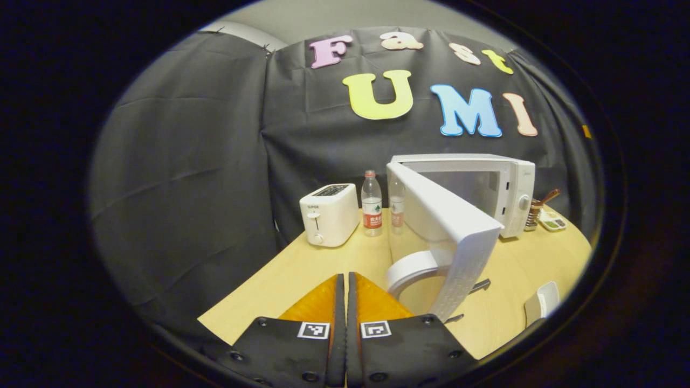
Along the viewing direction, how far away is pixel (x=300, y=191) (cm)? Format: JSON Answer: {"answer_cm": 91.9}
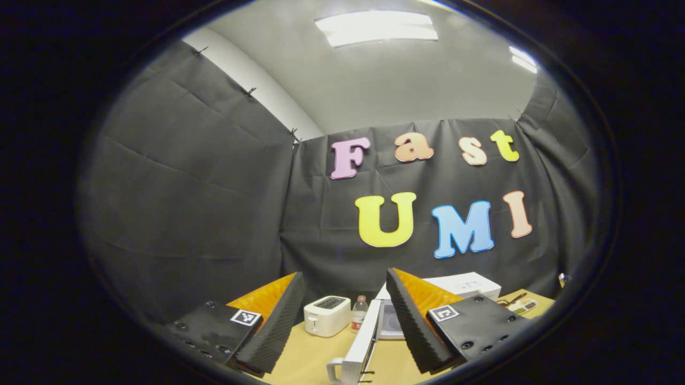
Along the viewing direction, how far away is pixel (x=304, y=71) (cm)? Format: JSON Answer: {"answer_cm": 173.7}
